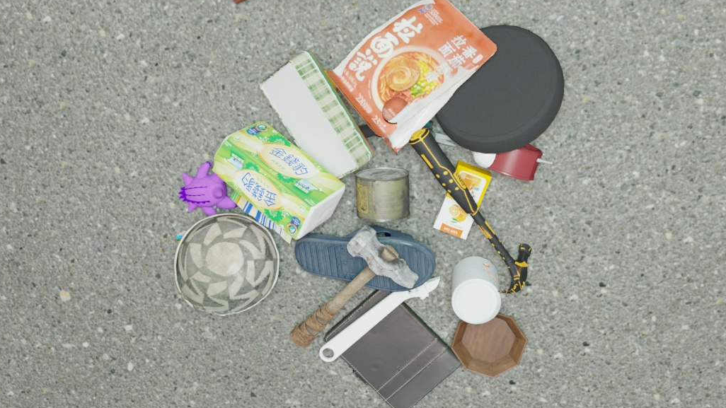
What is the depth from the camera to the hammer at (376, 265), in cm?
110.9
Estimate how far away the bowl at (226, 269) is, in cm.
113.8
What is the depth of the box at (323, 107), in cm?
105.7
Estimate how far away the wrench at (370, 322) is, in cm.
115.0
